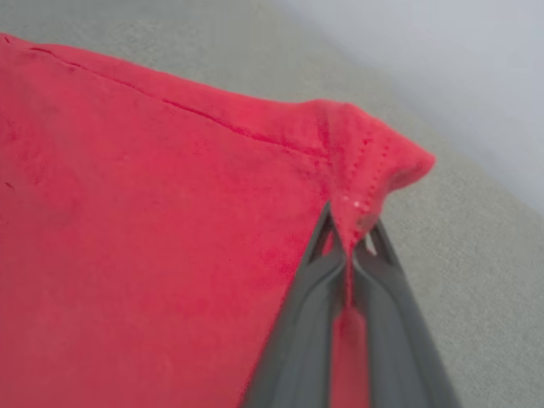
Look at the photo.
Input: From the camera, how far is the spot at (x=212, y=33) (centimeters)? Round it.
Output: 40
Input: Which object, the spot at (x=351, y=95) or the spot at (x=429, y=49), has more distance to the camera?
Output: spot at (x=429, y=49)
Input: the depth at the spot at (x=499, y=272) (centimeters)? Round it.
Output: 33
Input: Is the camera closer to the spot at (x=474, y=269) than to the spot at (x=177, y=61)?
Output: yes
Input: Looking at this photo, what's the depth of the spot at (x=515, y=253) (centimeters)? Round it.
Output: 34
